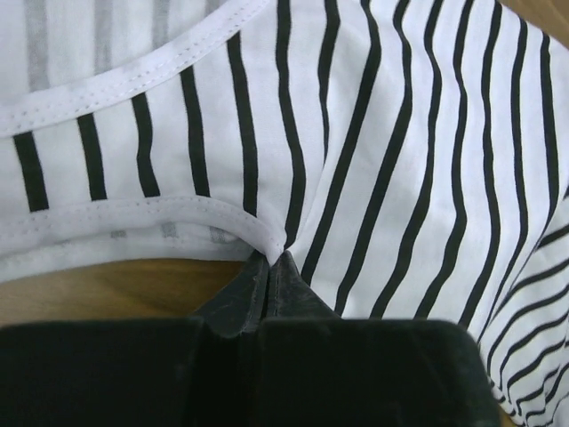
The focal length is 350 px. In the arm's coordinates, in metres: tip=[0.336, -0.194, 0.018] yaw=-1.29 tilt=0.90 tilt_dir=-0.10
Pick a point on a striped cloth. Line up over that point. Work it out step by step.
Striped cloth: pixel (382, 140)
Spot straight below the gripper: (273, 256)
Offset right in the picture: about 0.049 m
Offset up in the picture: about 0.050 m
Picture right, in the arm's axes = (cos(yaw), sin(yaw)) = (cos(-1.29), sin(-1.29)) = (0.277, -0.961)
Picture up, in the arm's axes = (-sin(yaw), cos(yaw)) = (0.961, 0.277)
Move = offset right * picture right + offset up * picture up = 0.049 * (0.277, -0.961) + 0.050 * (0.961, 0.277) = (0.062, -0.033) m
Target = tip + move = (0.336, -0.194) + (0.062, -0.033) = (0.398, -0.227) m
Length of the move = sqrt(0.062^2 + (-0.033)^2) = 0.070 m
Already lined up (within 0.02 m)? 0.070 >= 0.02, so no
